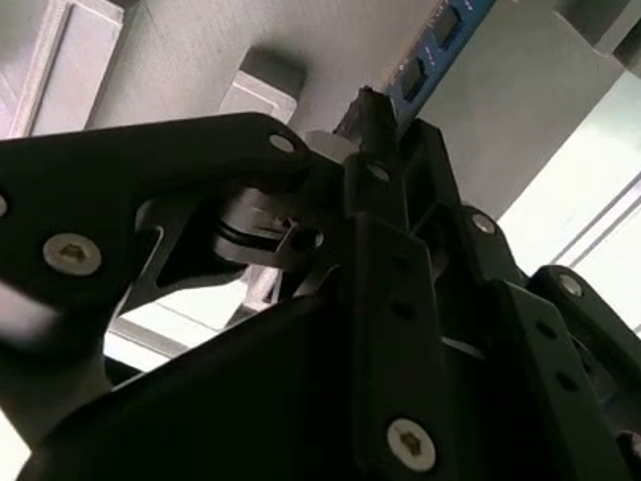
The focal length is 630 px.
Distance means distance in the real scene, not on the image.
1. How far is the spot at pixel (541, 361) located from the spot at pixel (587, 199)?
Around 11.9 cm
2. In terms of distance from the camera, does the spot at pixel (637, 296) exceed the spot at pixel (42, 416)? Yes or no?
Yes
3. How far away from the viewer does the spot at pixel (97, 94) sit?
Around 16.6 cm
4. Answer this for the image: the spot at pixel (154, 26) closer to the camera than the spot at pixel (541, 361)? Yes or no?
No
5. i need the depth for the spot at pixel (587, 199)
Around 19.2 cm
